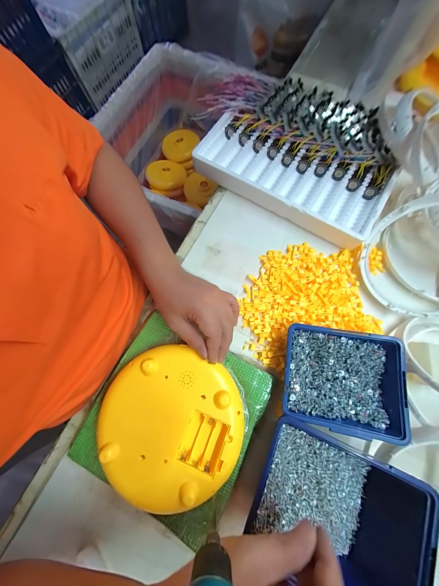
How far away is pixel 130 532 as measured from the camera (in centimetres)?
25.4

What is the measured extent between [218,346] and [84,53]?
1.91 m

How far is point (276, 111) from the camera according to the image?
0.38m

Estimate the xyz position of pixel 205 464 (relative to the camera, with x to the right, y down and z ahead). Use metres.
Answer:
(-0.017, 0.205, 0.235)

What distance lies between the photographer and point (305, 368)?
273mm

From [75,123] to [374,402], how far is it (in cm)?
51.0

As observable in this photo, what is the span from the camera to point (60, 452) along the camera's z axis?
0.28 m

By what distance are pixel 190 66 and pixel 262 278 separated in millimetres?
952

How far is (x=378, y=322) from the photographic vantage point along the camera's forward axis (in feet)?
1.03

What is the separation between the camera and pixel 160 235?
30.4cm

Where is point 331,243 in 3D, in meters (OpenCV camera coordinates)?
(0.201, -0.089, 0.351)

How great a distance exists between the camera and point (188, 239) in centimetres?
36.6

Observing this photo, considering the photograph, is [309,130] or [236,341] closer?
[236,341]

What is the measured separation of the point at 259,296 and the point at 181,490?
0.26m

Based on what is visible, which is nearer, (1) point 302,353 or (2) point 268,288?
(1) point 302,353

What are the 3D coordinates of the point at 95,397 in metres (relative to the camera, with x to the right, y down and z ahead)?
(-0.187, 0.158, 0.294)

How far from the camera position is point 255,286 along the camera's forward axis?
0.33 meters

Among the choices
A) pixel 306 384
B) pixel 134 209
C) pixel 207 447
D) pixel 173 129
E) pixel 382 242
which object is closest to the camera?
pixel 207 447

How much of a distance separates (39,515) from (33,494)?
0.03 meters

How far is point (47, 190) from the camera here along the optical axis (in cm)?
16.9

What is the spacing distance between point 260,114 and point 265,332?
16.52 inches

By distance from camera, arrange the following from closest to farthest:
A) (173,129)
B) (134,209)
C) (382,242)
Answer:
(134,209), (382,242), (173,129)
